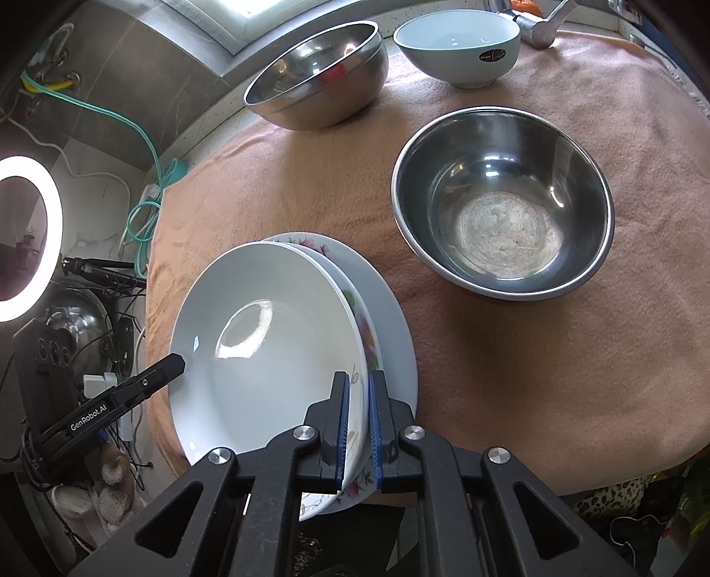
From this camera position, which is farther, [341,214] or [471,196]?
[341,214]

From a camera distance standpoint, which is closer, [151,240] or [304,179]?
[304,179]

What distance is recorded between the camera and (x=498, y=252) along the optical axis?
0.141 metres

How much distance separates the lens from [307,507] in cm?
12.7

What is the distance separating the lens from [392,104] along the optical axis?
197mm

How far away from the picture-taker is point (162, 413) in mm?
284

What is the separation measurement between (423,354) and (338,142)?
19.4 centimetres

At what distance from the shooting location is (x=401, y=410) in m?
0.093

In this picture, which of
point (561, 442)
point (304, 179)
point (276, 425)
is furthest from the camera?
point (304, 179)

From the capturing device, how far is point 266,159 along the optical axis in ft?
0.841

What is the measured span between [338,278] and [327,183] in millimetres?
110

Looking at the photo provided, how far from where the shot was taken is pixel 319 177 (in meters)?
0.215

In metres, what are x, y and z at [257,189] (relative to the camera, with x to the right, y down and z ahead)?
(-0.102, -0.123, 0.251)

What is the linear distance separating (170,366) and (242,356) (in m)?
0.064

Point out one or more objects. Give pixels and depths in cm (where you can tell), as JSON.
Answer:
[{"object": "wider plain plate", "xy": [395, 337], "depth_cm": 14.0}, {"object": "white plate", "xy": [266, 328], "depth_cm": 18.3}, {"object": "pale bowl", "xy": [459, 44]}, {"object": "large steel bowl", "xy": [503, 204], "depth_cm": 14.0}, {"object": "flowered plate", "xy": [370, 337], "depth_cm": 12.9}]

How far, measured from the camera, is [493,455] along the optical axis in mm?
64

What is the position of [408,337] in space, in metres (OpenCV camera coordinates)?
(0.027, 0.015, 0.139)

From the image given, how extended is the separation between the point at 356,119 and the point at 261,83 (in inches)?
4.70
